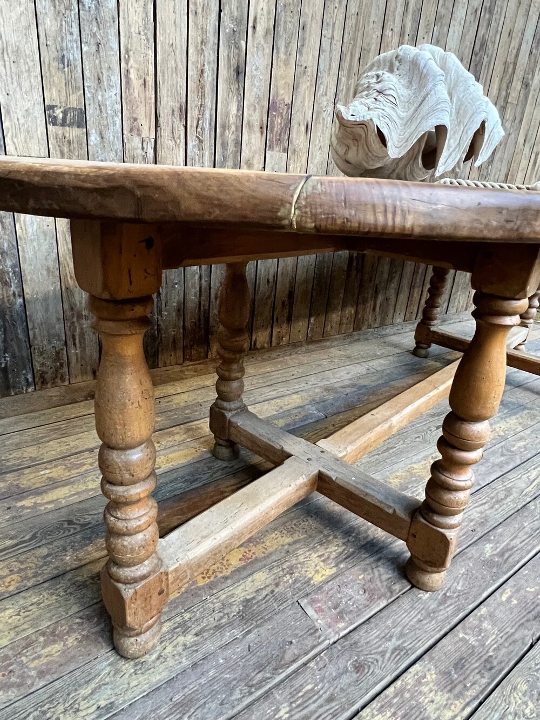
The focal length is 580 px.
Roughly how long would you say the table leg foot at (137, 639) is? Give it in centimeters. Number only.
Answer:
8.7
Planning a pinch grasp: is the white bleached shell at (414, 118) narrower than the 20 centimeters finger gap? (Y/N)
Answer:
N
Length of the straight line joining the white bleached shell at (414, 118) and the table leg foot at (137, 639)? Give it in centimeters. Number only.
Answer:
119.5
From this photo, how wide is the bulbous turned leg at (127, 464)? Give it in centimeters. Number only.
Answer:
8.6
